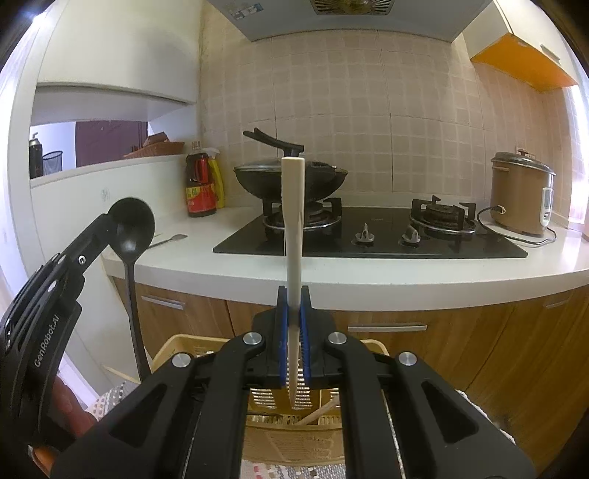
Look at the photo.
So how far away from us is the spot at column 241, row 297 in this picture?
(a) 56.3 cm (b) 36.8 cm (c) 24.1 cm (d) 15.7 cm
b

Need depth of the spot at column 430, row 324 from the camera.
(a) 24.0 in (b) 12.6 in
b

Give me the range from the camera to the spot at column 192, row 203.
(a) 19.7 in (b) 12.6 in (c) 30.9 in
c

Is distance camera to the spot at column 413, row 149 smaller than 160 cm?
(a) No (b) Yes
b

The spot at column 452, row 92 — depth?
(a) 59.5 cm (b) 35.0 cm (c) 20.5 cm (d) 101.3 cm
a

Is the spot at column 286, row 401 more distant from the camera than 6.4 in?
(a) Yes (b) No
a

